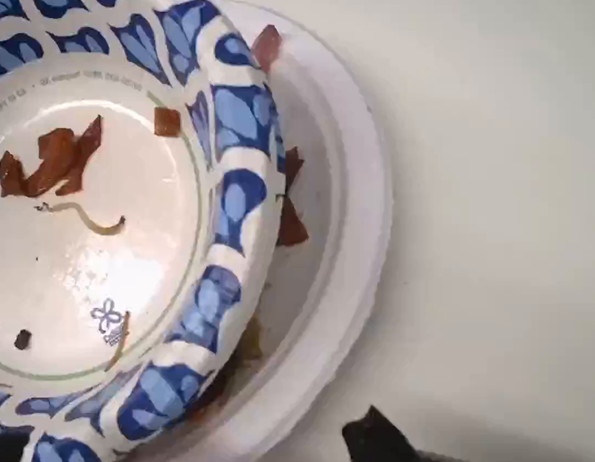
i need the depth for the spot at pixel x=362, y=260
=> ~175 mm
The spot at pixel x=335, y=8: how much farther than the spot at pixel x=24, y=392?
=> ~110 mm
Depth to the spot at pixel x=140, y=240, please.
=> ~188 mm
